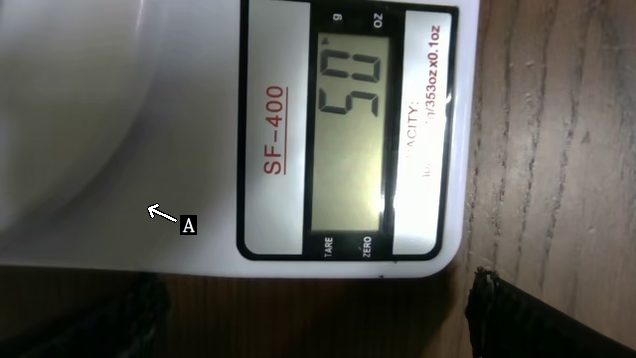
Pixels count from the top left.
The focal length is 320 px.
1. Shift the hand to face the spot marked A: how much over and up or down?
45 millimeters to the left / 27 millimeters up.
